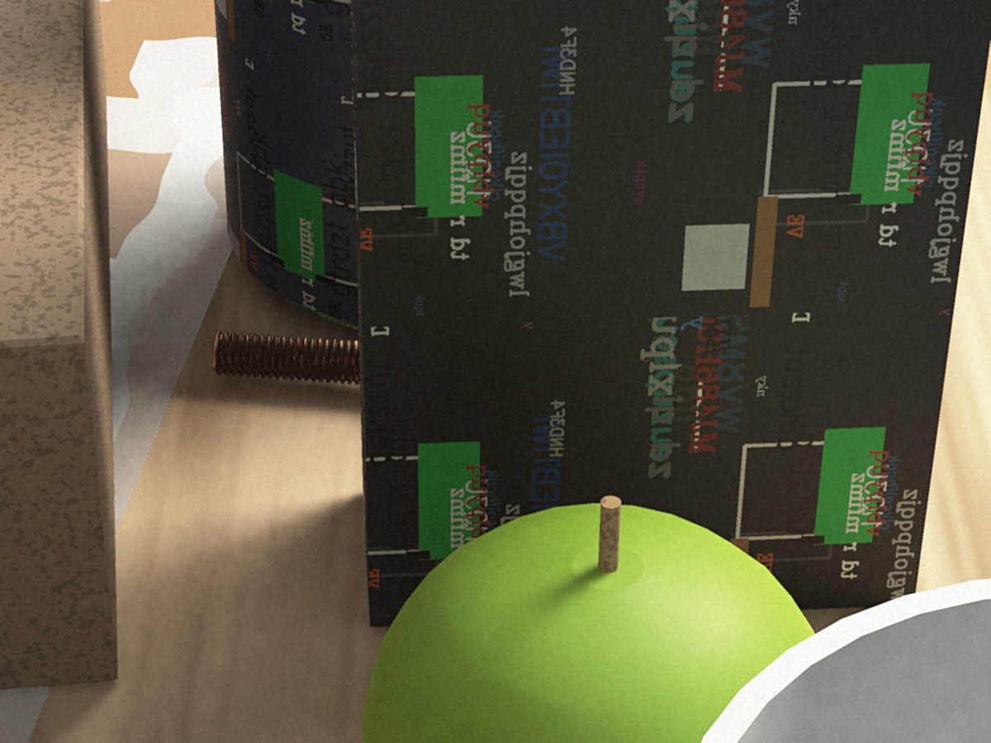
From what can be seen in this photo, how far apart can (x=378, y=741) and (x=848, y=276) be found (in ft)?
0.32

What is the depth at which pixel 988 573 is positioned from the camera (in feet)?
1.32

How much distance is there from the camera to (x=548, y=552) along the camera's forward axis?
0.31 metres

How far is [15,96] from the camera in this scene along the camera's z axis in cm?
39.9

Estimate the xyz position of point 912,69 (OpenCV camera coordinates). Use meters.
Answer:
(0.057, -0.041, 0.339)

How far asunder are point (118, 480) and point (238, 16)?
8.3 cm

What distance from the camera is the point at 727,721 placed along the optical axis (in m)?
0.24

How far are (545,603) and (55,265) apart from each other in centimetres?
9.6

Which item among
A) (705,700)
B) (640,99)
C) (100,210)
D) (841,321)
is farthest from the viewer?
(100,210)

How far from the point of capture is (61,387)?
0.35m

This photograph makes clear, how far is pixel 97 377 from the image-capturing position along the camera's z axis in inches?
14.96

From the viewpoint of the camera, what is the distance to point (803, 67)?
0.34 meters

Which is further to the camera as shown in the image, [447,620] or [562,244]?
[562,244]

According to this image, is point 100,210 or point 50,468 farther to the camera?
point 100,210

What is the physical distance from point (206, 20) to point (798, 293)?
238 mm

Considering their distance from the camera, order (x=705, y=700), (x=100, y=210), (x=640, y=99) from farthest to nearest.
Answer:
(x=100, y=210), (x=640, y=99), (x=705, y=700)

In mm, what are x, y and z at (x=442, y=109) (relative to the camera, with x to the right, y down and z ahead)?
(-7, -35, 337)

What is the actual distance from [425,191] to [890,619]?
0.12 metres

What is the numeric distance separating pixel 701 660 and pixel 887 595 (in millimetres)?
97

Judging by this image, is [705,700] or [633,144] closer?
[705,700]

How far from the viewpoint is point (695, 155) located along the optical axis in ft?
1.13

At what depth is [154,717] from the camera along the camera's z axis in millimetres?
371

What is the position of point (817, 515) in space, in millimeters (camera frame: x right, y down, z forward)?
(49, 22, 382)
